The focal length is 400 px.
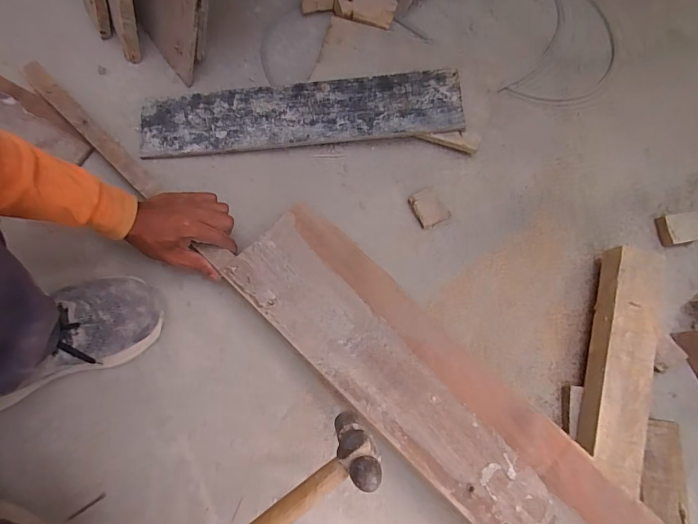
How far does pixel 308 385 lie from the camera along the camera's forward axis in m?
0.525

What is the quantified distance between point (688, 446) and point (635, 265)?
0.253 m

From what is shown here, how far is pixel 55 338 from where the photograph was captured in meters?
0.443

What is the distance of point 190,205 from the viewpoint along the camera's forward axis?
0.479 meters

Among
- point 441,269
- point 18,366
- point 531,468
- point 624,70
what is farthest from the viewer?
point 624,70

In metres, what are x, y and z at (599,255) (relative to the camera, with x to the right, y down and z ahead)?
(0.361, -0.009, 0.608)

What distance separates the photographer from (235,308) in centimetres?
55.3

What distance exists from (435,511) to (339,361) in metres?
0.232

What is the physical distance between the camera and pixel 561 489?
1.500 feet

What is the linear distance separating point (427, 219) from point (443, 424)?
272mm

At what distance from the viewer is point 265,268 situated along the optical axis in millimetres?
496

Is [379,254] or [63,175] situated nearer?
[63,175]

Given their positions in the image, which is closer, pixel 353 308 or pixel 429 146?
pixel 353 308

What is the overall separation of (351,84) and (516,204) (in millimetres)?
307

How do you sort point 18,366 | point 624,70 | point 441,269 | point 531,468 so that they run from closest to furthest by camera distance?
point 18,366 → point 531,468 → point 441,269 → point 624,70

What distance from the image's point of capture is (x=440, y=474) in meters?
0.452

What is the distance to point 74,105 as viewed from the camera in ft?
1.777

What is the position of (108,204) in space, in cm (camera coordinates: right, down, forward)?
(-27.4, -6.5, 43.9)

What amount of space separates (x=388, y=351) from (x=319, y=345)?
0.270 feet

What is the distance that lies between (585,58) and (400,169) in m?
0.376

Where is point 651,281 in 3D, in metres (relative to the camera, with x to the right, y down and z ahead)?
(0.386, 0.025, 0.542)

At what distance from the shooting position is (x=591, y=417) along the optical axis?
51.0 centimetres

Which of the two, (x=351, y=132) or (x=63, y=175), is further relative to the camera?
(x=351, y=132)
